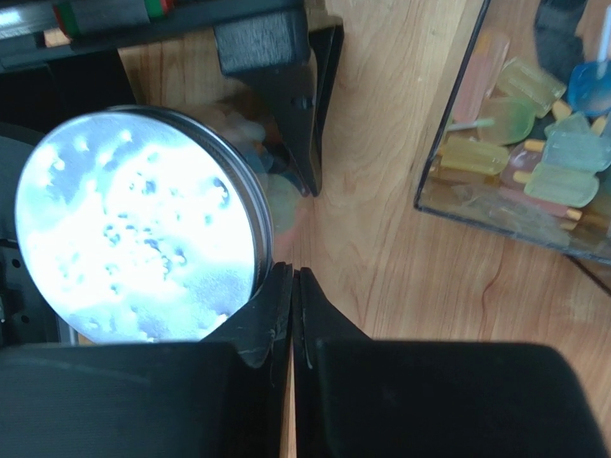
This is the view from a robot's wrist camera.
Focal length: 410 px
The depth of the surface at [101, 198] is 5 inches.
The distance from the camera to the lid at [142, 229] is 5 inches.
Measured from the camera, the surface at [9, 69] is 5 inches away.
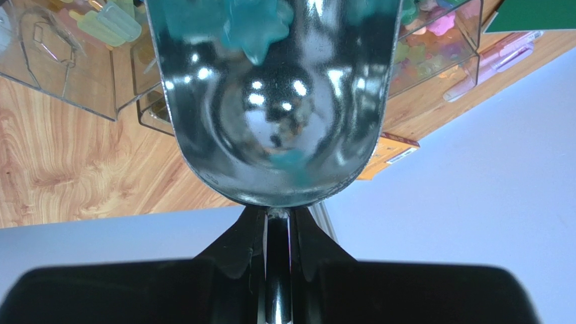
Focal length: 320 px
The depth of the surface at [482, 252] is 23 inches.
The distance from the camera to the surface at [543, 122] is 20 inches.
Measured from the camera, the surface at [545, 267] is 20 inches away.
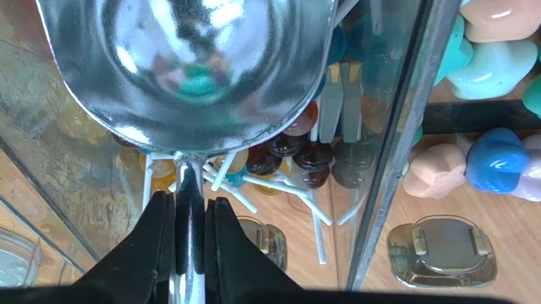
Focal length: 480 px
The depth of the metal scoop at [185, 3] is 4 inches.
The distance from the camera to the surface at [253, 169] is 7 inches.
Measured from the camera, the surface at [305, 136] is 7 inches away.
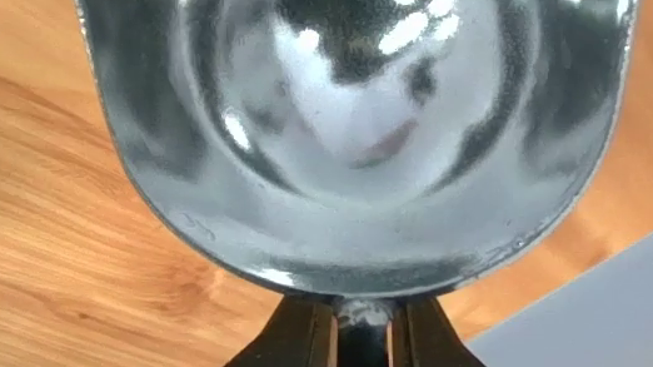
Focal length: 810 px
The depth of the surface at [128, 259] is 14 inches.
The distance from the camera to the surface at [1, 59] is 10 inches.
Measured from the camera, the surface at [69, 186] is 12 inches away.
